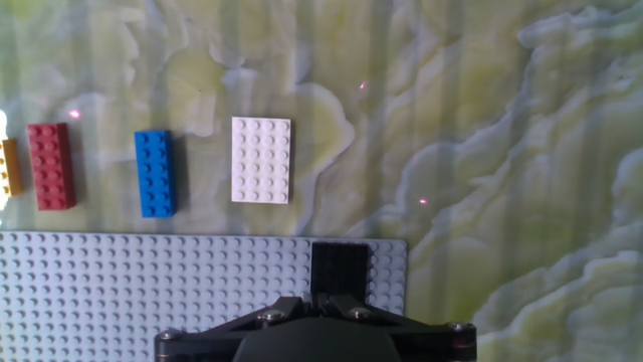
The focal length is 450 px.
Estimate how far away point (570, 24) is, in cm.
24.3
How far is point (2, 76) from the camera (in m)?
0.246
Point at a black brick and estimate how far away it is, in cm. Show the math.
Location: (339, 269)
Edge pixels: (311, 271), (367, 273)
Apparent span = √((367 − 311)² + (273 − 271)²) = 56 px
True span ≈ 3.2 cm
Depth = focal length × true span ÷ apparent span = 450 × 3.2 ÷ 56 = 25.7 cm
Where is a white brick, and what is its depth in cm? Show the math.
Location: (261, 159)
Edge pixels: (262, 118), (262, 202)
Apparent span = 202 − 118 = 84 px
True span ≈ 4.7 cm
Depth = focal length × true span ÷ apparent span = 450 × 4.7 ÷ 84 = 25.2 cm
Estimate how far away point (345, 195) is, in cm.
26.0
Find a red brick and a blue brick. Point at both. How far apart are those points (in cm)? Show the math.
Red brick: at (49, 165), depth ≈ 24.6 cm
Blue brick: at (154, 174), depth ≈ 24.6 cm
Gap in the image plane ≈ 5.6 cm
Depth gap = 24.6 − 24.6 = 0.0 cm
Distance = √(gap in the image plane² + depth gap²) = √(5.6² + 0.0²) = 5.6 cm
